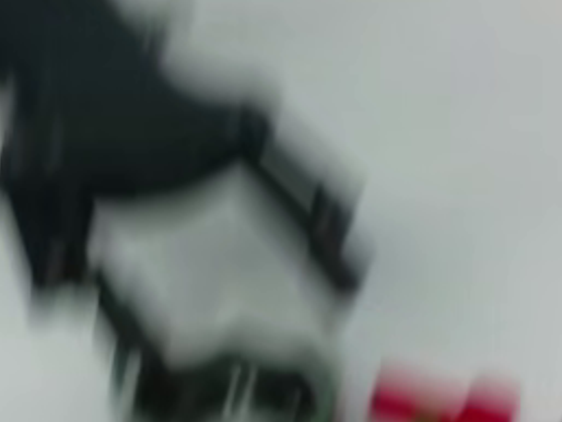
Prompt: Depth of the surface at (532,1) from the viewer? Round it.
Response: 68 centimetres.

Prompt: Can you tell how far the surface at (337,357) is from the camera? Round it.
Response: 49 centimetres.

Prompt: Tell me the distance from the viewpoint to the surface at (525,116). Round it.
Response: 60 centimetres.

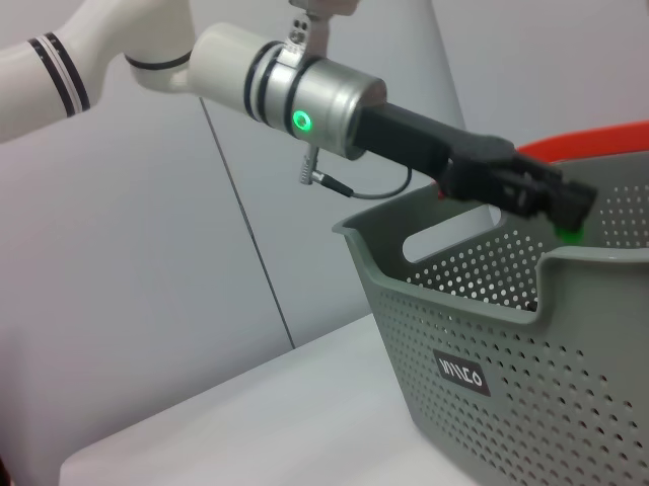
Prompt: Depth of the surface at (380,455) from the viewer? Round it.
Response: 53 centimetres.

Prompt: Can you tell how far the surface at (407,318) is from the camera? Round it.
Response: 44 centimetres.

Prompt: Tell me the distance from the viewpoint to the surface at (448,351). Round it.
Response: 40 centimetres.

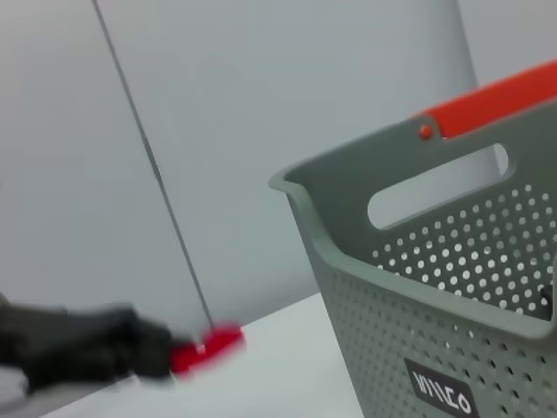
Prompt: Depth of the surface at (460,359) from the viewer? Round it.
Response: 36 centimetres.

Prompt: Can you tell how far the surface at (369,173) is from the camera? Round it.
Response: 56 centimetres.

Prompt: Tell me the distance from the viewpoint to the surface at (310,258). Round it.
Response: 50 centimetres.

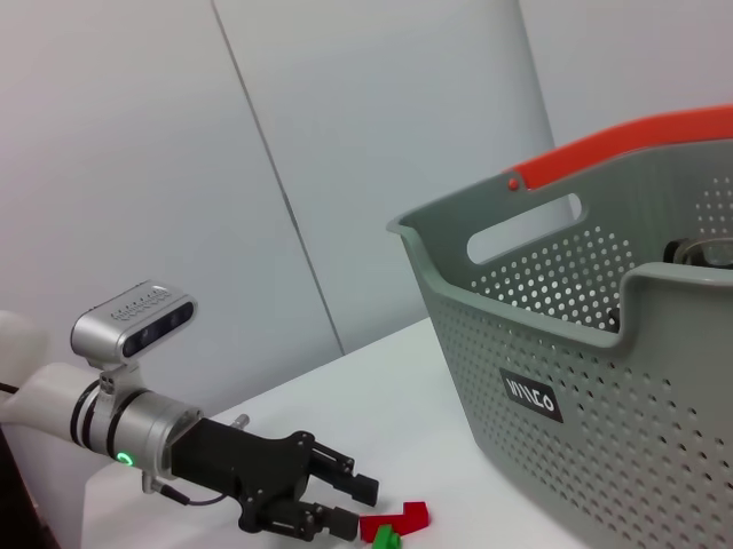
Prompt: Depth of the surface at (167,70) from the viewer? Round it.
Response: 78 centimetres.

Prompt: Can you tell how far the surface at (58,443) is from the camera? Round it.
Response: 81 centimetres.

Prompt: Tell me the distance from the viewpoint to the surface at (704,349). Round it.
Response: 25 centimetres.

